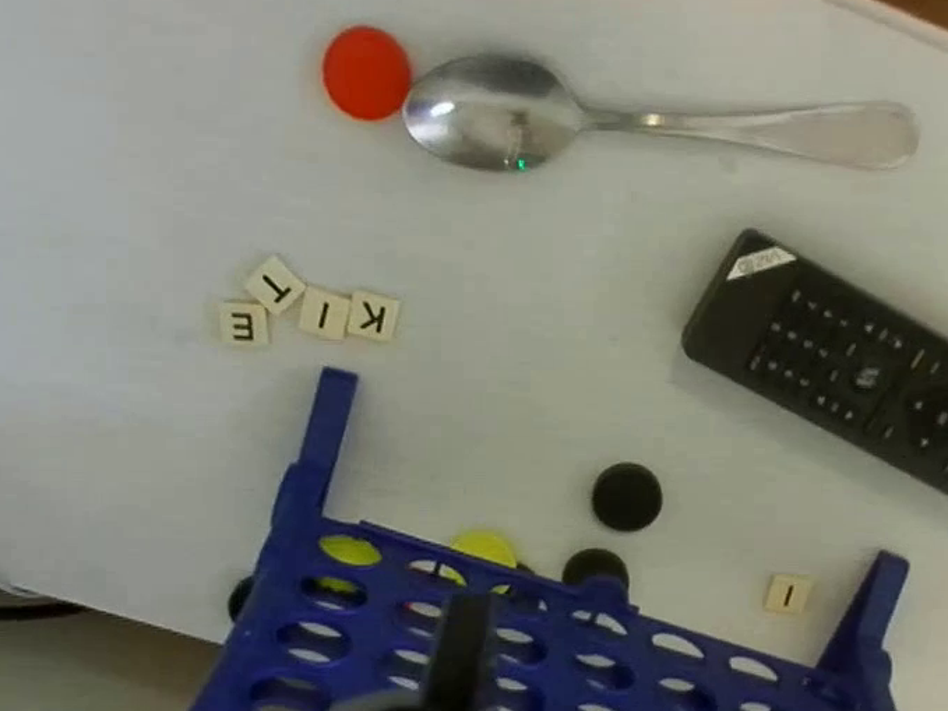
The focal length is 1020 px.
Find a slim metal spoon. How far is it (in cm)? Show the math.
Location: (499, 113)
Edges: (401, 112), (912, 112)
Span in pixels = 912 - 401 = 511 px
Physical span ≈ 19.3 cm
Distance = focal length * physical span / span in pixels = 1020 * 19.3 / 511 = 38.5 cm
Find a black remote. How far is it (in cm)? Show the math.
Location: (874, 376)
Edges: (842, 439), (911, 318)
Span in pixels = sqrt((911 - 842)^2 + (439 - 318)^2) = 139 px
Physical span ≈ 5.5 cm
Distance = focal length * physical span / span in pixels = 1020 * 5.5 / 139 = 40.4 cm
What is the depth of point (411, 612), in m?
0.392
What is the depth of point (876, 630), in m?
0.478
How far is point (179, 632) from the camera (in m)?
0.502
